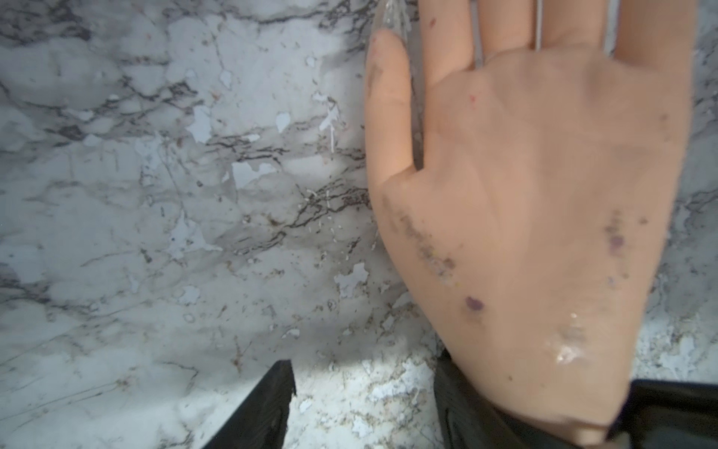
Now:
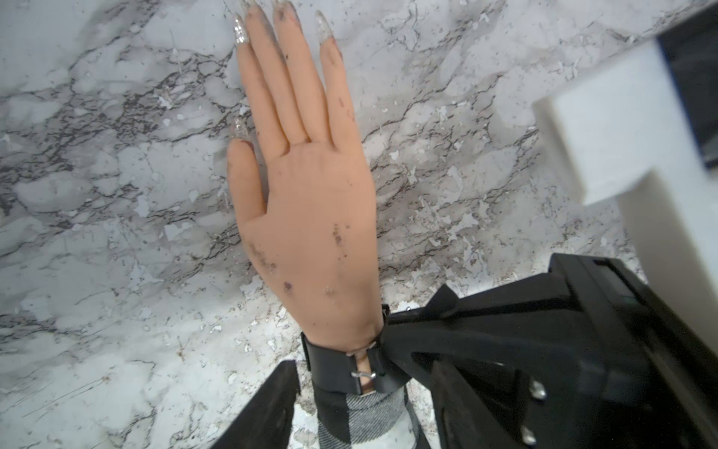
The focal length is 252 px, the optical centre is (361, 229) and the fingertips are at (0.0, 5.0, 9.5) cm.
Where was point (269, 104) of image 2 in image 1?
out of view
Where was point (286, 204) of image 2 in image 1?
[486, 158]
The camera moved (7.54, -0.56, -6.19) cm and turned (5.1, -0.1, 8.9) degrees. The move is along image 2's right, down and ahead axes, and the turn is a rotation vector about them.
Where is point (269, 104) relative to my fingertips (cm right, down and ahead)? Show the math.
In image 1: out of view, so can't triangulate
Depth by eye ≈ 15.4 cm
Right of the camera ≈ -5.7 cm
Down from the camera ≈ -7.1 cm
Offset = (right, down, depth) − fingertips = (-5.7, -7.1, 15.4) − (0.0, 5.0, 9.5) = (-5.7, -12.1, 5.9) cm
Between the fingers? no
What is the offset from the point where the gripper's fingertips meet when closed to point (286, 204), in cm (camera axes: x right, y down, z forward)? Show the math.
In image 1: (486, 158)
Lens distortion: small
With the camera's turn undone = (486, 158) rotated by (-5.1, 0.1, -8.9) degrees = (473, 164)
Parallax in x = 473 − 286 = 187 px
Pixels from centre = 473 − 361 = 112 px
Depth = (focal length × move right − pixels from centre × move ahead) / parallax = (252 × 7.54 − 112 × (-6.19)) / 187 = (1900.08 − (-693.28)) / 187 = 2593.36 / 187 = 13.9 cm
Right of the camera = (x − centre x) × depth / focal length = (286 − 361) × 13.9 / 252 = -4.1 cm
Down from the camera = (y − centre y) × depth / focal length = (204 − 229) × 13.9 / 252 = -1.4 cm
Offset = (right, down, depth) − fingertips = (-4.1, -1.4, 13.9) − (0.0, 5.0, 9.5) = (-4.1, -6.4, 4.4) cm
Between the fingers? no
